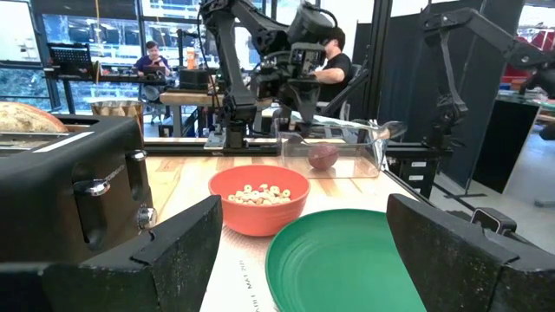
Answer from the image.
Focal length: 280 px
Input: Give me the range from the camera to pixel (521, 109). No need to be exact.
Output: About 285 cm.
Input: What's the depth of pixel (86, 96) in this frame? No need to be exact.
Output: About 321 cm.
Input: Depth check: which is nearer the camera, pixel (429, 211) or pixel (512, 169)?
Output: Pixel (429, 211).
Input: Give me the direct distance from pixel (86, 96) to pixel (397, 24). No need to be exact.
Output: About 379 cm.
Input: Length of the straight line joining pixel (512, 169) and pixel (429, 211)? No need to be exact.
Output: About 378 cm.
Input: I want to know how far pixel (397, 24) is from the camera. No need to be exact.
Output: About 340 cm.
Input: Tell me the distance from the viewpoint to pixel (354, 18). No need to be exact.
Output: About 359 cm.
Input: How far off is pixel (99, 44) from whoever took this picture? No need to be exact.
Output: About 336 cm.
